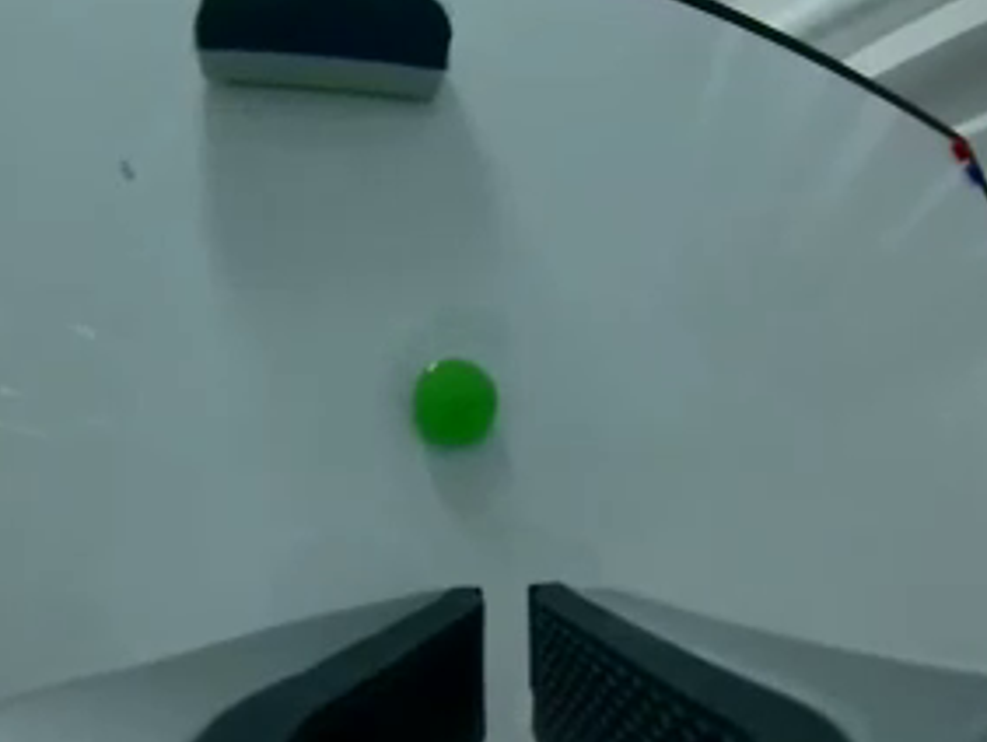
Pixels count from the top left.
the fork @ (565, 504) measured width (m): not in frame
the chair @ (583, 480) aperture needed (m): not in frame
